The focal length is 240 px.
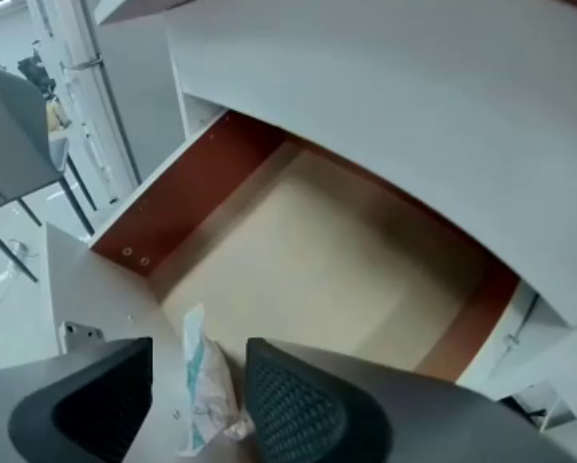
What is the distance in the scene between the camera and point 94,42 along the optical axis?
299 mm

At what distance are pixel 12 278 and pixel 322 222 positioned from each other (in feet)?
6.009

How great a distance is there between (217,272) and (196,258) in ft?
0.102

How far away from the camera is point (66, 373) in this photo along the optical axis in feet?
0.160

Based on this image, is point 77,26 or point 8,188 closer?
point 77,26

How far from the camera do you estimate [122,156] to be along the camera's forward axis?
49.3cm

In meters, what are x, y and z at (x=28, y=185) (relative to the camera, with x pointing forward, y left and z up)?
(0.380, 0.648, 0.115)

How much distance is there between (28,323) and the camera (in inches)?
30.88

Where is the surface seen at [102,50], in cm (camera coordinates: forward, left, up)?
(31.9, 34.7, 37.8)

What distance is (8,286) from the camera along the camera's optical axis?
0.839 metres

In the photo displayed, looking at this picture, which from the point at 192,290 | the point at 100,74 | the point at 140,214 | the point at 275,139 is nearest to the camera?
the point at 140,214

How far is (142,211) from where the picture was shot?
0.207 meters

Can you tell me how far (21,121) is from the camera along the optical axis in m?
0.292

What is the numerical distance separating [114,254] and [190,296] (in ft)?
0.301

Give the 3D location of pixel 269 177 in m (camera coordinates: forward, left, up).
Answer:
(0.282, 0.021, 0.062)

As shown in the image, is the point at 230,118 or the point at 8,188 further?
the point at 8,188

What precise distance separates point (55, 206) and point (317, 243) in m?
1.761

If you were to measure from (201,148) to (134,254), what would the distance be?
0.135 m

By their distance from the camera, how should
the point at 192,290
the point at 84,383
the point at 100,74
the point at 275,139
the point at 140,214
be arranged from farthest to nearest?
the point at 100,74 → the point at 275,139 → the point at 192,290 → the point at 140,214 → the point at 84,383

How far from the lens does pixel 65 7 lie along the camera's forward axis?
0.723 feet

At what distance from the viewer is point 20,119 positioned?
0.940 ft

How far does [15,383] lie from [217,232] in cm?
23.1

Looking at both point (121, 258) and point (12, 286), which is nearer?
point (121, 258)
